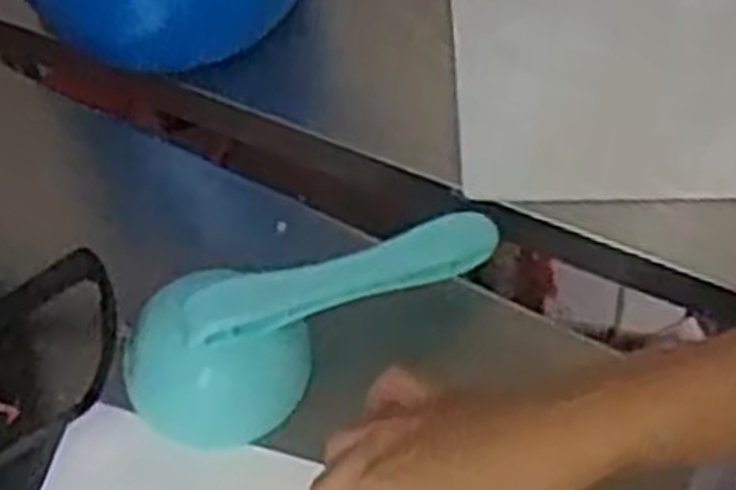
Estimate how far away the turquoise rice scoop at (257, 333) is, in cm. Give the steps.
Edges: (126, 342), (491, 257)
True span ≈ 19.5 cm
Span in the image = sqrt((491 - 126)^2 + (342 - 257)^2) = 375 px
Focal length ≈ 1150 px
Distance from the camera = focal length * true span / span in the image = 1150 * 19.5 / 375 = 59.8 cm
